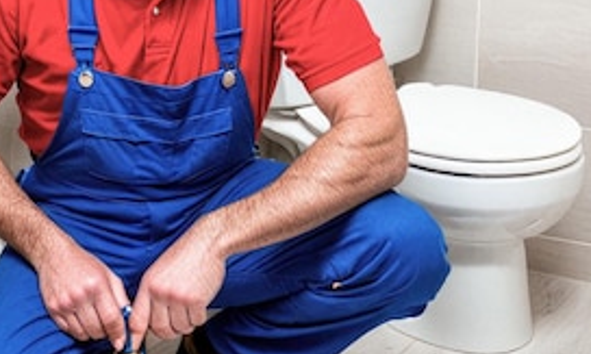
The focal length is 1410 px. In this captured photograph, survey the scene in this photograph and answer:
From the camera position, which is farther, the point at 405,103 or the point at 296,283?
the point at 405,103

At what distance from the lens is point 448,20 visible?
2582 millimetres

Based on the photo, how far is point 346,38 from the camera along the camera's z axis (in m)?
1.88

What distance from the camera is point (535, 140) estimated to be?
7.22 ft

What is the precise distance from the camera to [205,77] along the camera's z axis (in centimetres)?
186

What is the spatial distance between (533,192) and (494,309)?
25 centimetres

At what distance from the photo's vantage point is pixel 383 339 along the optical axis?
237 centimetres

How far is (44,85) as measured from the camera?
1901 mm

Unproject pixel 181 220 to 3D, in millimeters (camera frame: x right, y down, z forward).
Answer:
(-156, 60, 1938)

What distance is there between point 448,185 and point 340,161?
37 cm

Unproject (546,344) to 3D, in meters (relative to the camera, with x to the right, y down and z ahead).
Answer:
(0.41, 0.27, 2.37)

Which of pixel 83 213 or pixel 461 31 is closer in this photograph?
pixel 83 213

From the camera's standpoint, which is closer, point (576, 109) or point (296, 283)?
point (296, 283)

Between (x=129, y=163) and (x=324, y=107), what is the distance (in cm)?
27

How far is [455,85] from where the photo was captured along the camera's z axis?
2.53m

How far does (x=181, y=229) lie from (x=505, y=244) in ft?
1.98

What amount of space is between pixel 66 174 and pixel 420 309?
53 centimetres

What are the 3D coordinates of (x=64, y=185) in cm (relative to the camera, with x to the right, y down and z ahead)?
(-32, 1, 197)

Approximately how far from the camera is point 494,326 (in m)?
2.32

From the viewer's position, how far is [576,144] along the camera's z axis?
222cm

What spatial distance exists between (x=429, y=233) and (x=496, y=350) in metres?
0.46
